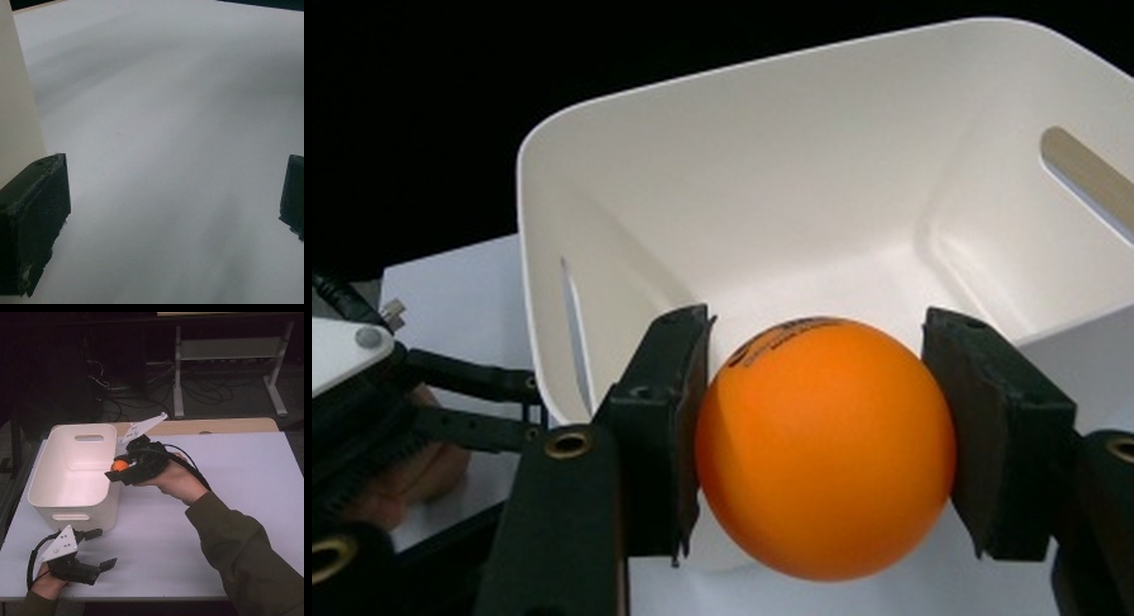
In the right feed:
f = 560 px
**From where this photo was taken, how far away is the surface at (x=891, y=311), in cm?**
Around 34.4 centimeters

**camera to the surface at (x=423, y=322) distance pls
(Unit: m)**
Around 0.382 meters

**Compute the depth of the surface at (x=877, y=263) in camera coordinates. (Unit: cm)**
Around 36.7 centimeters

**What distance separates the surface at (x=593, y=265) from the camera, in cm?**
Around 28.3 centimeters

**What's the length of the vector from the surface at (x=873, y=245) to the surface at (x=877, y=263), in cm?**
Around 1.2 centimeters

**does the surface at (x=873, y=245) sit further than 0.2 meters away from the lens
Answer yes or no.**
Yes

